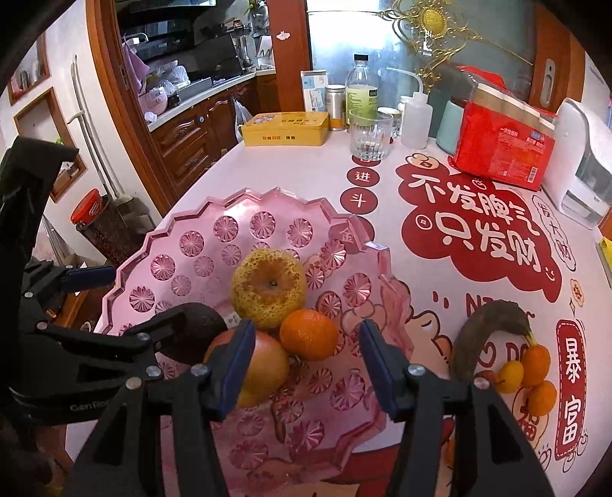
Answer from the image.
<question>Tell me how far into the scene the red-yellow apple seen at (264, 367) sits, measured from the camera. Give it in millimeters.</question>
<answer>141 millimeters.</answer>
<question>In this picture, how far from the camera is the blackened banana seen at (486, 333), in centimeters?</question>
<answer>17.2 centimeters.</answer>
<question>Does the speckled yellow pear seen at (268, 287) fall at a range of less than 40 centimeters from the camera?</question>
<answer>Yes.</answer>
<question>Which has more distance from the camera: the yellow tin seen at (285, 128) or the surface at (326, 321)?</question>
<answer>The yellow tin seen at (285, 128).</answer>
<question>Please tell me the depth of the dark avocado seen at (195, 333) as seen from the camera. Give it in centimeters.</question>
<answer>16.8 centimeters.</answer>
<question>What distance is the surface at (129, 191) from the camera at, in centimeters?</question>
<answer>98.2 centimeters.</answer>
